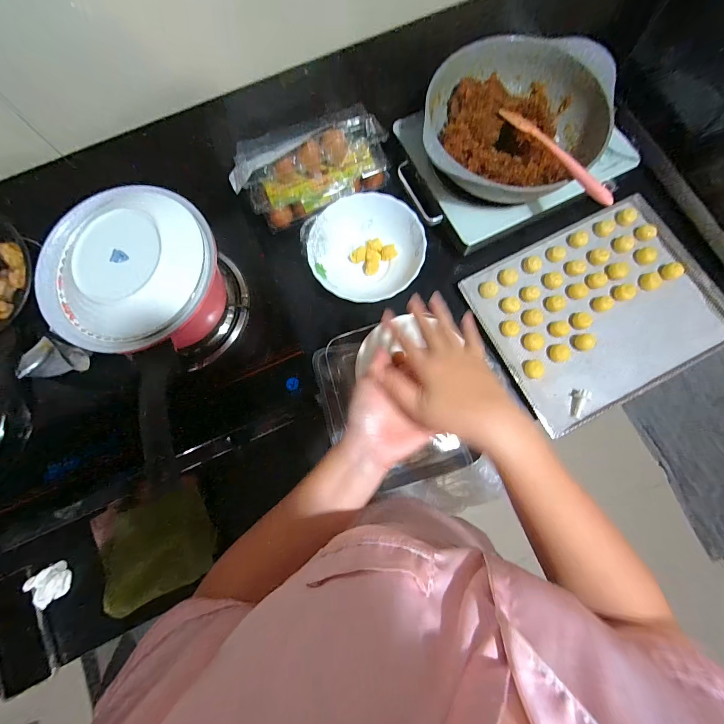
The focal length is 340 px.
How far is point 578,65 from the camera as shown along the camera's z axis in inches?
21.36

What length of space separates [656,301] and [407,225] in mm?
454

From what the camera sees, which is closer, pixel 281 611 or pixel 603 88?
pixel 281 611

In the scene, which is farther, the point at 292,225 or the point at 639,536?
the point at 639,536

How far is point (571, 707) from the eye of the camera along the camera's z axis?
0.17 meters

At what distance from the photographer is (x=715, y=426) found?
1.33 meters

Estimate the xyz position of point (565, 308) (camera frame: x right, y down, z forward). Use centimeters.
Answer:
(36.5, -9.6, 60.0)

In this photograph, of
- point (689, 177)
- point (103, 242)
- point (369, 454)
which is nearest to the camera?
point (369, 454)

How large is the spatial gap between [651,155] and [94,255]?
925 millimetres

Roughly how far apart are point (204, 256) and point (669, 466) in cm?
169.1

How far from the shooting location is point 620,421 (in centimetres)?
136.6

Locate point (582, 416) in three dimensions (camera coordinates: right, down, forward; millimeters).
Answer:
(357, 88, 543)

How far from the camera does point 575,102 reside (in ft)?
1.85

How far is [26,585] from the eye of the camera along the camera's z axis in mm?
502

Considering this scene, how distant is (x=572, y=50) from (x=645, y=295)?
423mm

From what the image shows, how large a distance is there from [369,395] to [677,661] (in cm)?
29.4

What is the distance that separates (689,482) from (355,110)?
5.471 ft

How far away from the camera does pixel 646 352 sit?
575 millimetres

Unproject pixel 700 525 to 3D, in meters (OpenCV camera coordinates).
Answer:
(1.235, 0.598, 1.223)

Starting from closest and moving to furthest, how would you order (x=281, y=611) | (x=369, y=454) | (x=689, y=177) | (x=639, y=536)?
(x=281, y=611) < (x=369, y=454) < (x=689, y=177) < (x=639, y=536)

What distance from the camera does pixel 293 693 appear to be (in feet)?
0.53

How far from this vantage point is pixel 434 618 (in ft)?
0.70

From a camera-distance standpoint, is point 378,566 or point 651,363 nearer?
point 378,566
